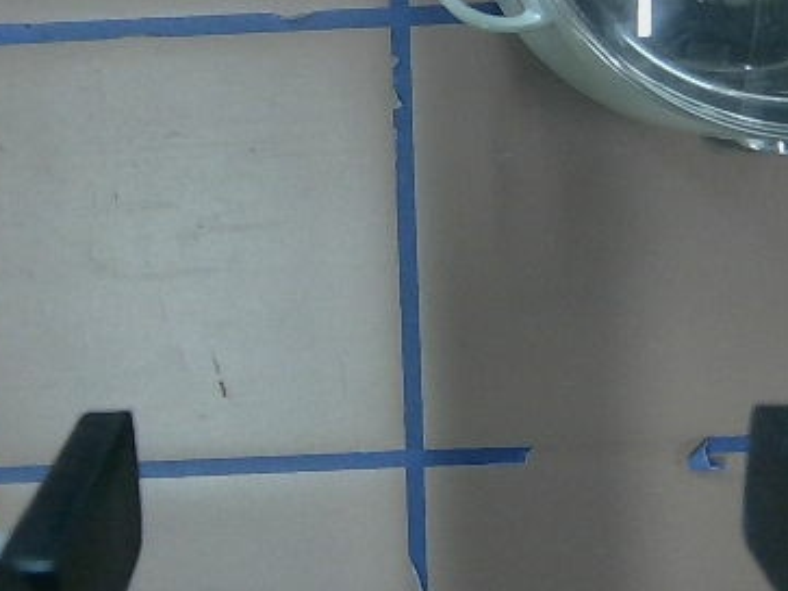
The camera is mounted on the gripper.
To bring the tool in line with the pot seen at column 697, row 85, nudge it right.
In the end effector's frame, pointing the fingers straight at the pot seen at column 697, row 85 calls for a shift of 10.8 cm right and 3.0 cm up.
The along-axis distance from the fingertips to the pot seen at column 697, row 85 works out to 23.8 cm.
